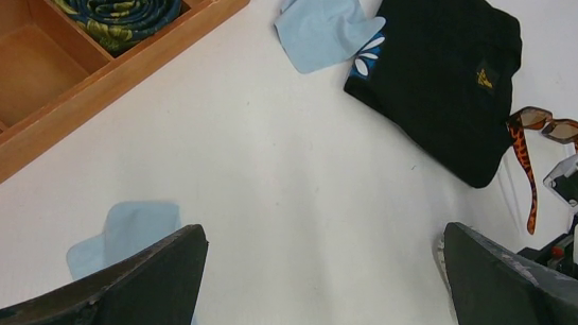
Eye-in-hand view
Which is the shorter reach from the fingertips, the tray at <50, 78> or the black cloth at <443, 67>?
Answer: the tray
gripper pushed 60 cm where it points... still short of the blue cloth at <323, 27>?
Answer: no
